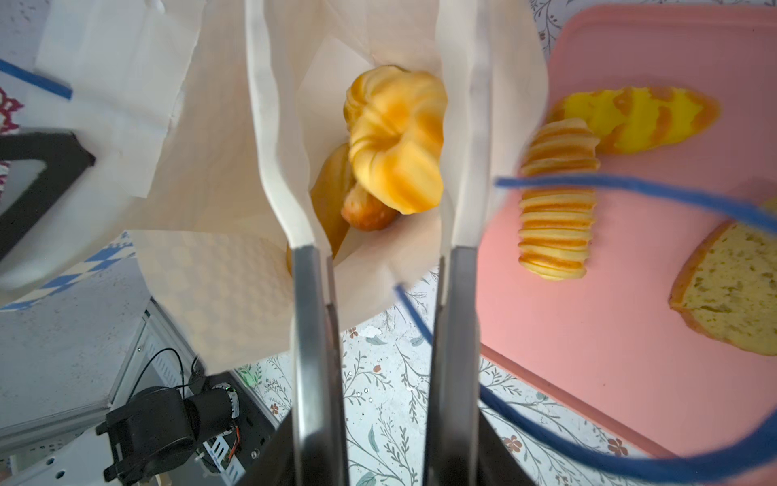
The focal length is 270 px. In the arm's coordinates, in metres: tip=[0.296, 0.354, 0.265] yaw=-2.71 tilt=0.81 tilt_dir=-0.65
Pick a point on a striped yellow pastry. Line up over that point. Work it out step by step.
Striped yellow pastry: at (637, 118)
Spot straight below the gripper: (383, 391)
Offset right in the picture: about 0.158 m
Offset up in the picture: about 0.178 m
Picture right, in the arm's axes = (cos(yaw), sin(yaw)) = (cos(-2.71), sin(-2.71)) = (-0.908, -0.418)
Picture up, in the arm's axes = (-sin(yaw), cos(yaw)) = (0.418, -0.908)
Move = offset right * picture right + offset up * picture up = 0.158 * (-0.908, -0.418) + 0.178 * (0.418, -0.908) = (-0.069, -0.228) m
New position = tip + move = (0.296, 0.354) + (-0.069, -0.228) = (0.227, 0.126) m
Distance to move = sqrt((-0.069)^2 + (-0.228)^2) = 0.238 m
Lined up already (within 0.02 m)? 0.238 >= 0.02, so no
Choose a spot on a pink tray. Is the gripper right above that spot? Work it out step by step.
Pink tray: at (592, 338)
Spot straight below the gripper: (383, 391)
Offset right in the picture: about 0.105 m
Offset up in the picture: about -0.003 m
Picture right, in the arm's axes = (cos(yaw), sin(yaw)) = (cos(-2.71), sin(-2.71)) = (-0.908, -0.418)
Picture up, in the arm's axes = (-sin(yaw), cos(yaw)) = (0.418, -0.908)
Move = offset right * picture right + offset up * picture up = 0.105 * (-0.908, -0.418) + (-0.003) * (0.418, -0.908) = (-0.097, -0.041) m
New position = tip + move = (0.296, 0.354) + (-0.097, -0.041) = (0.199, 0.313) m
Distance to move = sqrt((-0.097)^2 + (-0.041)^2) = 0.105 m
Lined up (within 0.02 m)? 0.105 >= 0.02, so no
